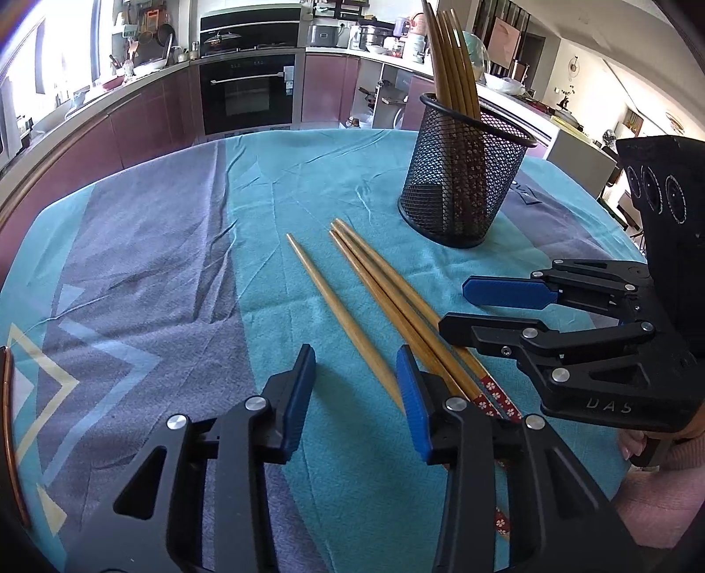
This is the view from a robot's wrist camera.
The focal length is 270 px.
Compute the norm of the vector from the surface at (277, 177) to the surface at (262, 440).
They're about 21.4cm apart.

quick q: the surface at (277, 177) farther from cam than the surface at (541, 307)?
yes

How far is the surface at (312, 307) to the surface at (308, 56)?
Straight line: 227.4cm.

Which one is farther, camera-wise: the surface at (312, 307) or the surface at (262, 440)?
The surface at (312, 307) sits farther back.

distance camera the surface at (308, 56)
I'd estimate 152.0cm.

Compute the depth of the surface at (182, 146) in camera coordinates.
The depth is 145.8cm.

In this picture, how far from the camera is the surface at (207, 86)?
I'd say 143.0cm.

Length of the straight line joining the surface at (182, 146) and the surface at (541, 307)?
Looks like 213.0cm.

